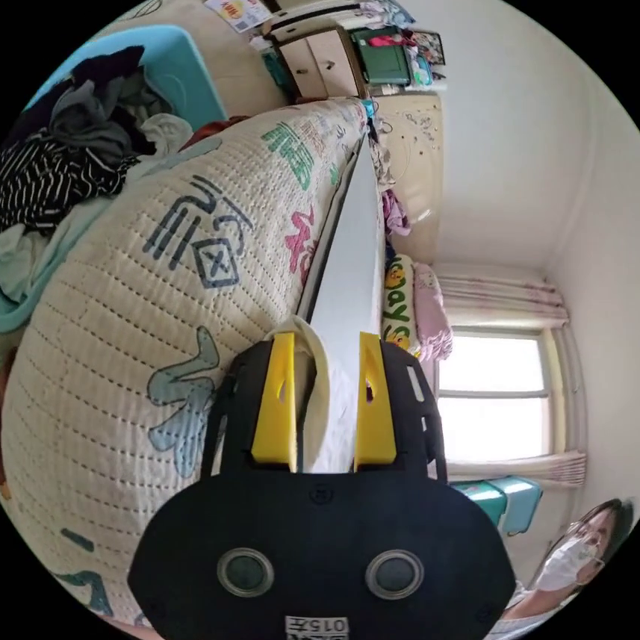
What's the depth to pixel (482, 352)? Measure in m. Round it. Around 1.9 m.
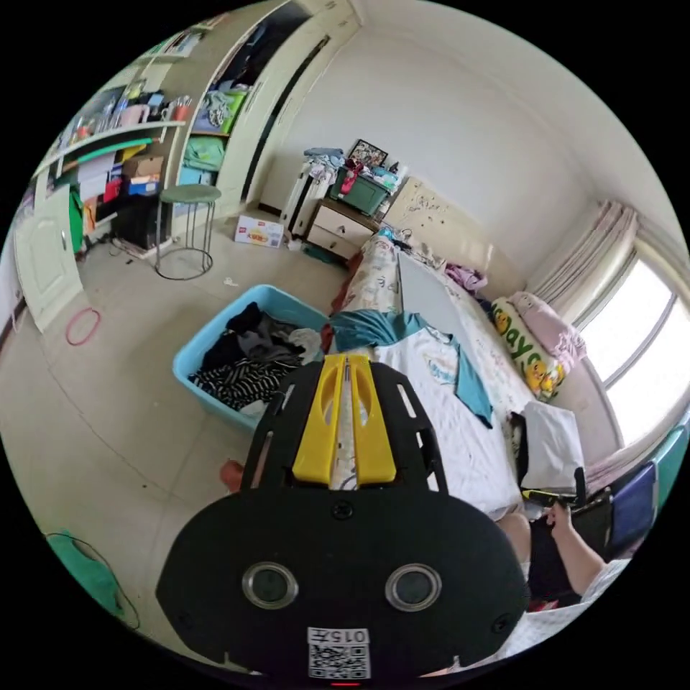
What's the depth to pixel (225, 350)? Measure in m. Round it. Around 0.6 m.
